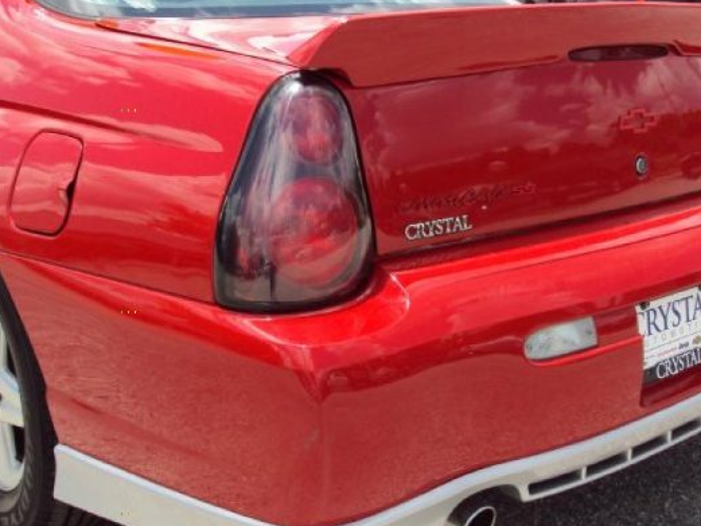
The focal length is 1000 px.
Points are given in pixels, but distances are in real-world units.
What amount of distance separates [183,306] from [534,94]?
2.63 feet

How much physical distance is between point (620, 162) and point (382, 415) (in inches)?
32.5

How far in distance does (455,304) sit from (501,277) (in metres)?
0.13

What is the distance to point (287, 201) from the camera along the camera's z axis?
5.68 feet

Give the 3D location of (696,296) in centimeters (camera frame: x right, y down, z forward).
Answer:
(75, 7, 214)

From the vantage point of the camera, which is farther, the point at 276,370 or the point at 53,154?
the point at 53,154

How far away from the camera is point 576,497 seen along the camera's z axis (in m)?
2.64

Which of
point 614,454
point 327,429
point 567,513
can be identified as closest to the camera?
point 327,429

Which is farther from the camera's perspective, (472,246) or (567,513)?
(567,513)

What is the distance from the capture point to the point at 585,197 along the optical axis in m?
2.06

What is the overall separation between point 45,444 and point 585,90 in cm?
139

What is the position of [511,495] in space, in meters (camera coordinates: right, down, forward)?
(0.31, 0.45, 1.92)

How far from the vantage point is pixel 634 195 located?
7.07ft

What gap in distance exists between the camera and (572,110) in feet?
6.65

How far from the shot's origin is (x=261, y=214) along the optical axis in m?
1.72

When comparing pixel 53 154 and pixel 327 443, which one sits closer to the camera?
pixel 327 443

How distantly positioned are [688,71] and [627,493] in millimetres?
1114

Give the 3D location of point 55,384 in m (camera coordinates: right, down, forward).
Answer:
(-0.61, 0.25, 2.09)

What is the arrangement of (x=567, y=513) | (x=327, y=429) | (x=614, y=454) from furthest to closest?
(x=567, y=513)
(x=614, y=454)
(x=327, y=429)

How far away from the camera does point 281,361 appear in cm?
165

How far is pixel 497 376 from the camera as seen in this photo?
1.80 metres

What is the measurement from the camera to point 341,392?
164 centimetres

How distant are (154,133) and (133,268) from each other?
251 millimetres
